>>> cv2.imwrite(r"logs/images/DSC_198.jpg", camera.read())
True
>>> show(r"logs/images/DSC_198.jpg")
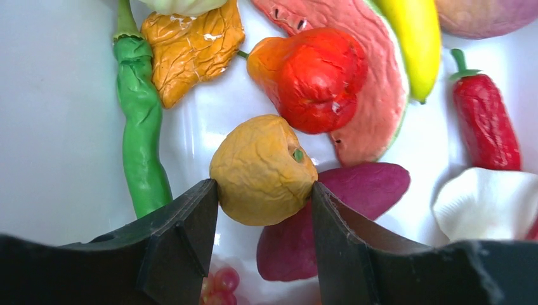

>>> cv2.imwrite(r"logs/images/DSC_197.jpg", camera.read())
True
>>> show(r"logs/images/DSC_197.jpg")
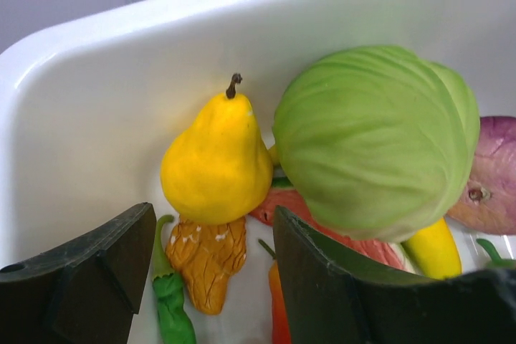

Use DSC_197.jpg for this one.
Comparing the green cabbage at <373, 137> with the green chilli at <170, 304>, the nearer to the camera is the green cabbage.
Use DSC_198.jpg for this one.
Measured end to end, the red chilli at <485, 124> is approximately 0.087 metres.
